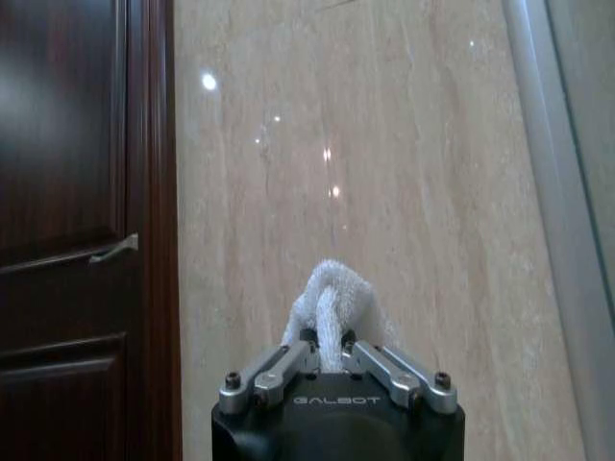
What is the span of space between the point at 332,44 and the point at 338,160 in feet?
0.531

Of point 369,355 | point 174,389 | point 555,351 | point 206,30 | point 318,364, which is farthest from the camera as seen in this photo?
point 206,30

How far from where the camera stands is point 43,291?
2.184 ft

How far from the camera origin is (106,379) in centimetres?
60.8

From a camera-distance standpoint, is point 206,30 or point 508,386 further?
point 206,30

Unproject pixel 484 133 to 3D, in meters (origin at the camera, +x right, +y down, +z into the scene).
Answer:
(0.264, -0.116, 0.468)

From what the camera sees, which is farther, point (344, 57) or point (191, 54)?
point (191, 54)

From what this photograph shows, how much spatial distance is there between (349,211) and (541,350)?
29.8cm

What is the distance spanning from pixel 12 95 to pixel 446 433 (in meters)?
1.058

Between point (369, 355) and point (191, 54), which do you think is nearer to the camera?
point (369, 355)

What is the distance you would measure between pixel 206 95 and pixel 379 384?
0.556 meters

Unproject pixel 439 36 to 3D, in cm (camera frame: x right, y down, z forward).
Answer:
(21.1, -24.3, 50.3)

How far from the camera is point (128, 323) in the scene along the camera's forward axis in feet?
2.013

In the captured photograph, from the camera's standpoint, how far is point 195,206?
558mm

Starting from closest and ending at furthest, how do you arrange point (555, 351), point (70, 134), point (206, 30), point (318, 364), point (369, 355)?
point (369, 355) → point (318, 364) → point (555, 351) → point (206, 30) → point (70, 134)

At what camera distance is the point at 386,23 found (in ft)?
1.728

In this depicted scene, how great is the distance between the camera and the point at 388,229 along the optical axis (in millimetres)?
480

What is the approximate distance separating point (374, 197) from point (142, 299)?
1.402 feet

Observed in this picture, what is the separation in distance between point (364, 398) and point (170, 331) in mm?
480

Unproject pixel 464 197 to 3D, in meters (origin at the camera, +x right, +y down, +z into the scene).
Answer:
(0.230, -0.042, 0.462)

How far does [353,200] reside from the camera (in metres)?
0.498

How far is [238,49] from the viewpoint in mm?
582

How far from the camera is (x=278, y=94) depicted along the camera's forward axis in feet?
1.811
